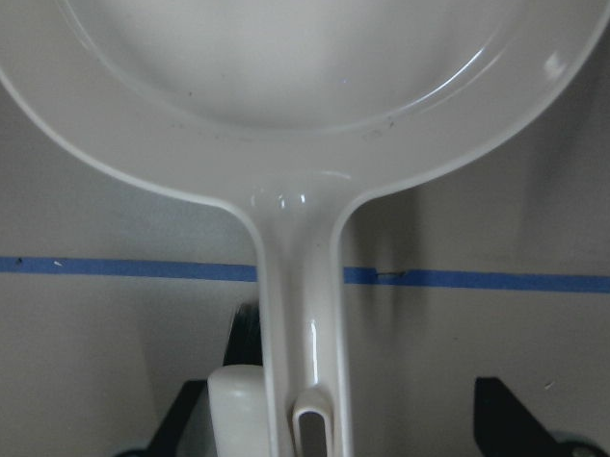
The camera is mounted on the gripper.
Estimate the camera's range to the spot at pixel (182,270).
238 mm
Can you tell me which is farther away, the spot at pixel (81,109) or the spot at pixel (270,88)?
the spot at pixel (270,88)
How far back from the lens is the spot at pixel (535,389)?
255 mm
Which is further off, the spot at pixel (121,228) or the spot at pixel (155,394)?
the spot at pixel (155,394)
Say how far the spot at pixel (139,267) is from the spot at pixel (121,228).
23 mm
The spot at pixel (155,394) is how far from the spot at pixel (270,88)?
196 mm
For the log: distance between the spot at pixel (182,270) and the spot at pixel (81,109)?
101 mm
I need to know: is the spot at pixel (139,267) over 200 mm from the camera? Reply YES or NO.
YES
